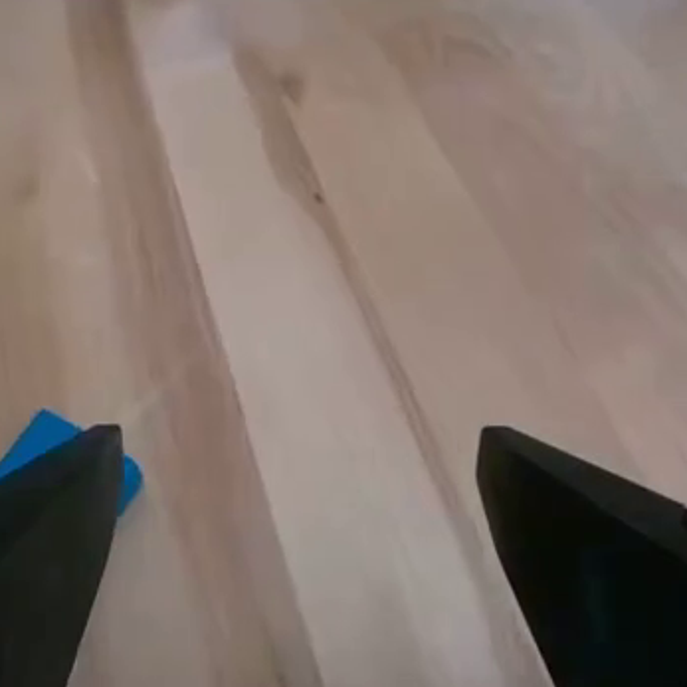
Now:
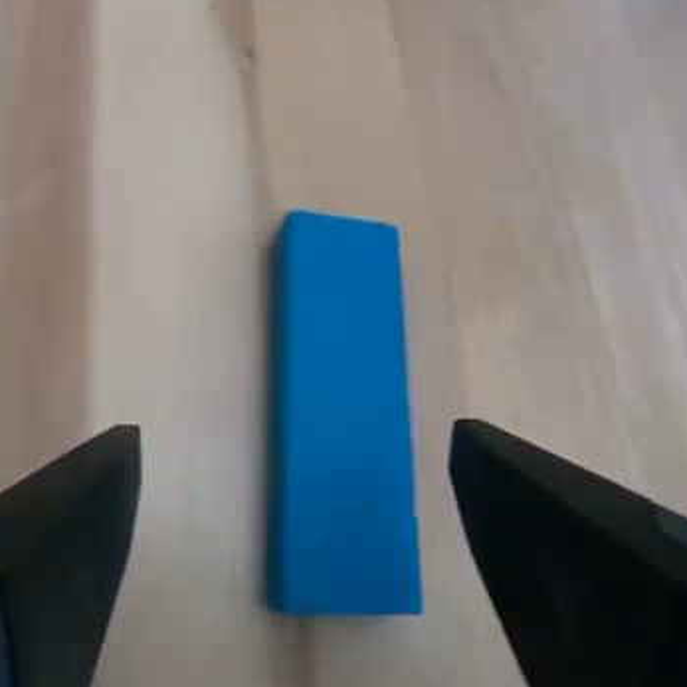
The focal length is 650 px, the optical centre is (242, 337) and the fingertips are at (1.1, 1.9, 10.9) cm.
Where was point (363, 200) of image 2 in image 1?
[464, 293]
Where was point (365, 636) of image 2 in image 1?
out of view
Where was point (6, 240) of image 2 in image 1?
[169, 416]
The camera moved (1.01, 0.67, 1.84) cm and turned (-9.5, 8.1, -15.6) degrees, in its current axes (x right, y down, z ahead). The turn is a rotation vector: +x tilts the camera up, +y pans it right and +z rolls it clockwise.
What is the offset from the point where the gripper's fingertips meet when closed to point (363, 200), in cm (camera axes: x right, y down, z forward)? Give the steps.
Same point in image 1: (464, 293)
Lens distortion: small
Without the rotation = (464, 293) rotated by (9.5, -8.1, 15.6) degrees = (387, 236)
Disparity in y = 236 - 200 = 36 px
Pixels from centre = 236 - 337 = -101 px
Depth = (focal length × move down - pixels from centre × move ahead) / disparity = (650 × 0.67 - (-101) × 1.84) / 36 = (435.5 - (-185.84)) / 36 = 621.34 / 36 = 17.3 cm
Right of the camera = (x - centre x) × depth / focal length = (363 - 242) × 17.3 / 650 = 3.2 cm
Down from the camera = (y - centre y) × depth / focal length = (200 - 337) × 17.3 / 650 = -3.6 cm
From the fingertips = (right, down, depth) - fingertips = (3.2, -3.6, 17.3) - (1.1, 1.9, 10.9) = (2.1, -5.5, 6.4) cm
If I closed now, would that point be between the fingertips? no
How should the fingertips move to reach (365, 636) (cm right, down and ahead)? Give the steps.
Same point in image 1: out of view, so can't triangulate
Estimated depth ≈ 13.8 cm
Right of the camera = (x - centre x) × depth / focal length = (365 - 242) × 13.8 / 650 = 2.6 cm
Down from the camera = (y - centre y) × depth / focal length = (636 - 337) × 13.8 / 650 = 6.3 cm
From the fingertips = (right, down, depth) - fingertips = (2.6, 6.3, 13.8) - (1.1, 1.9, 10.9) = (1.5, 4.4, 2.9) cm
If I closed now, would that point be between the fingertips? no
